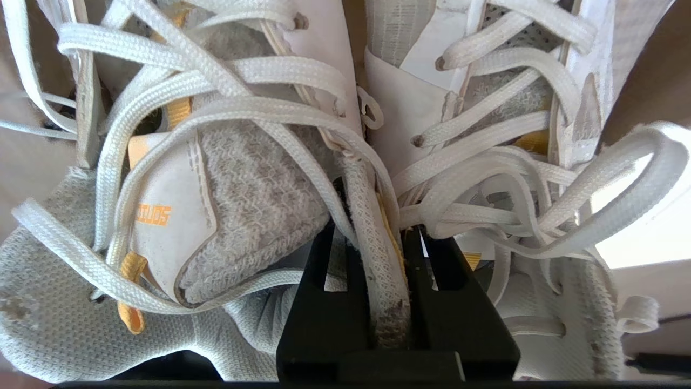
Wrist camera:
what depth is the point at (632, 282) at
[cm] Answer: approx. 49.7 centimetres
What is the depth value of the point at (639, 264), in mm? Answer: approx. 458 millimetres
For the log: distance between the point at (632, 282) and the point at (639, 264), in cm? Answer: approx. 5.8 centimetres
